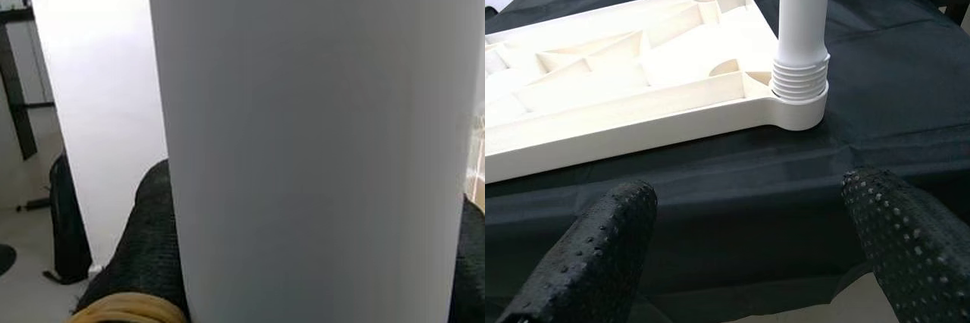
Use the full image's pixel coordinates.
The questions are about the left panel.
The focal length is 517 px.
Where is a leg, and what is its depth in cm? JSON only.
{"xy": [317, 147], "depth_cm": 5.5}
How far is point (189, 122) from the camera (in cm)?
5.7
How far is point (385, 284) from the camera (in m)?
0.055
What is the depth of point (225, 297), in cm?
5.7
